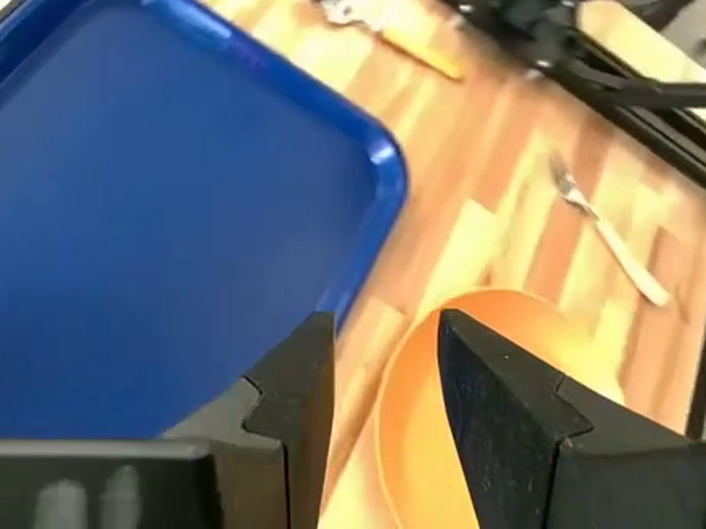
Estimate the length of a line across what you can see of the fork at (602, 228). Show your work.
True span ~ 20.0 cm
Opposite edges: (549, 162), (663, 304)
Span in the image = sqrt((663 - 549)**2 + (304 - 162)**2) = 182 px
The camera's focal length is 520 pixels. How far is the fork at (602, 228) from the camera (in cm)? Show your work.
Depth = focal length * true span / span in the image = 520 * 20.0 / 182 = 57.1 cm
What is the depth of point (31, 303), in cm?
37.9
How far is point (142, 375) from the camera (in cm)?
38.8
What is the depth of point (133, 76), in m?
0.452
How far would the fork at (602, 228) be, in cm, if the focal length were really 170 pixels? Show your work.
Depth = focal length * true span / span in the image = 170 * 20.0 / 182 = 18.7 cm
